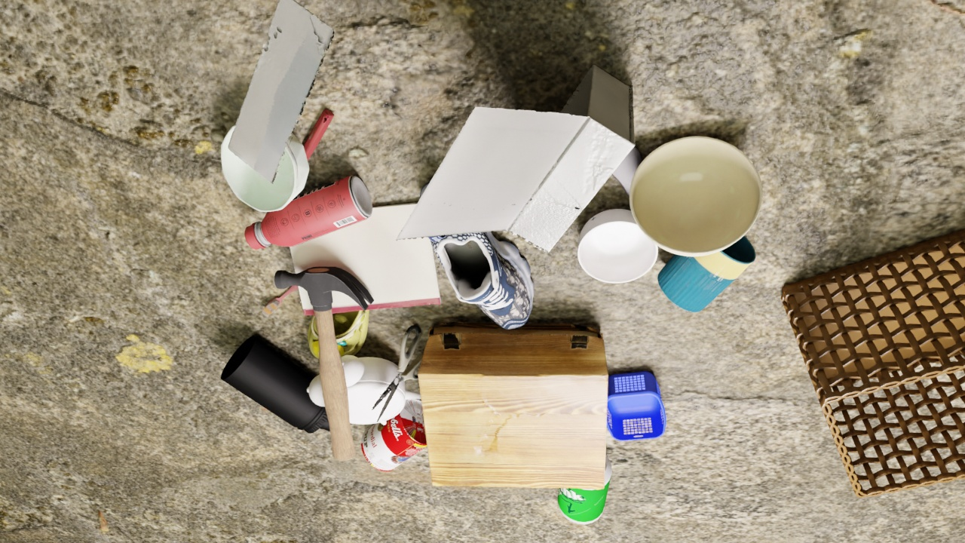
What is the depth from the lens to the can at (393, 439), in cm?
121.8
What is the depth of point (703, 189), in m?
0.814
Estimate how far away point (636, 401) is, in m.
1.101
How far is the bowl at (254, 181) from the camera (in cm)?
89.3
